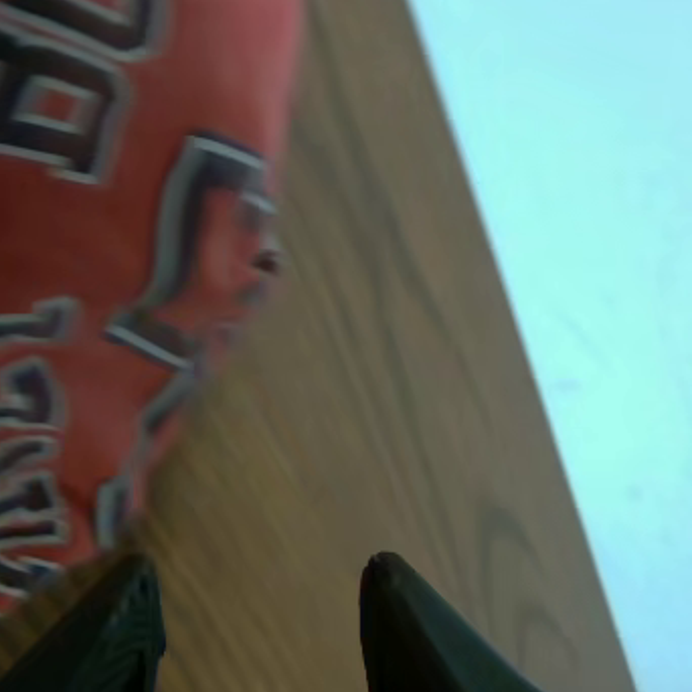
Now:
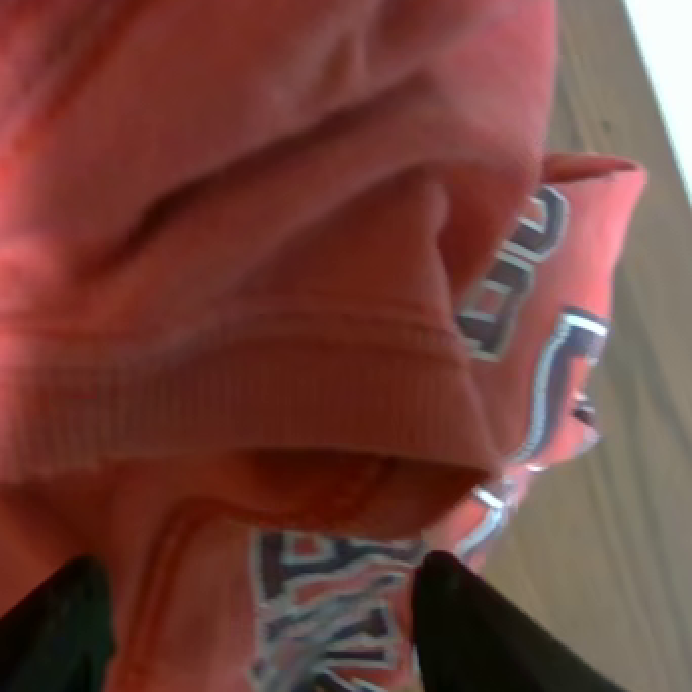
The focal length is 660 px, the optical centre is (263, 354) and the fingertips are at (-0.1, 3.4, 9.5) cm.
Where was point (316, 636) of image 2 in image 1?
out of view
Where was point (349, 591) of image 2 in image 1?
out of view
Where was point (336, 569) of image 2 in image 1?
out of view
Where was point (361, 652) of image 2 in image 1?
[25, 529]
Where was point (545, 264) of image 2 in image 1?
[139, 68]
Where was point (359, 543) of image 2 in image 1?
out of view
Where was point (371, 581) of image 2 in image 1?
[8, 449]
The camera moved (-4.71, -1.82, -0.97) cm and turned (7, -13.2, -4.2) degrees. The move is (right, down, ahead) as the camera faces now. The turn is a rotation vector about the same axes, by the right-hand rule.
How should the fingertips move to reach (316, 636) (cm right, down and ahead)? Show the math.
Same point in image 1: out of view, so can't triangulate
Depth ≈ 14.9 cm
Right of the camera = (x - centre x) · depth / focal length = (316 - 263) · 14.9 / 660 = 1.2 cm
Down from the camera = (y - centre y) · depth / focal length = (636 - 354) · 14.9 / 660 = 6.4 cm
From the fingertips = (right, down, depth) - fingertips = (1.2, 6.4, 14.9) - (-0.1, 3.4, 9.5) = (1.3, 3.0, 5.4) cm
Would closing now pinch that exact spot? no
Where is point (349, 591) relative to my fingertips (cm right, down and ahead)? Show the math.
Same point in image 1: out of view, so can't triangulate
Depth ≈ 14.5 cm
Right of the camera = (x - centre x) · depth / focal length = (349 - 263) · 14.5 / 660 = 1.9 cm
Down from the camera = (y - centre y) · depth / focal length = (591 - 354) · 14.5 / 660 = 5.2 cm
From the fingertips = (right, down, depth) - fingertips = (1.9, 5.2, 14.5) - (-0.1, 3.4, 9.5) = (2.0, 1.8, 5.0) cm
Would closing now pinch that exact spot? no
